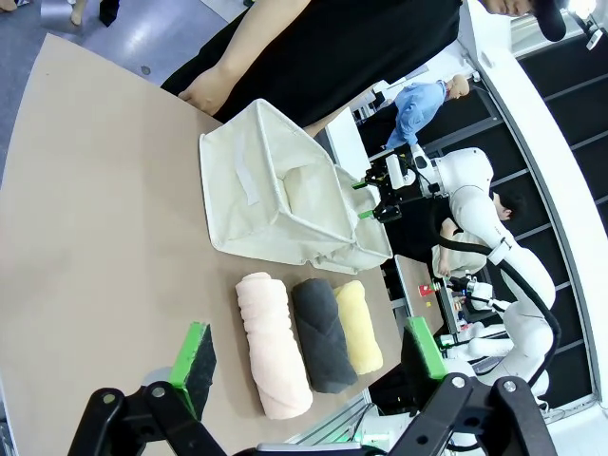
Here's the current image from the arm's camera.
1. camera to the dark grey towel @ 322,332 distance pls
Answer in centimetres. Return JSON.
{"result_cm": 58.3}
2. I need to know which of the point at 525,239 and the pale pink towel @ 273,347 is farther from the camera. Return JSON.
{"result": "point at 525,239"}
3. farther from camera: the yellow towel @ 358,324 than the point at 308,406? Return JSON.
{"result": true}
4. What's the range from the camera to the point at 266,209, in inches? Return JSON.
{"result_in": 18.9}
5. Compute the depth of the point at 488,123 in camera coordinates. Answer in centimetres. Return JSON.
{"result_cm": 365.9}
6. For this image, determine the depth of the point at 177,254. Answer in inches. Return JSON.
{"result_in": 17.3}
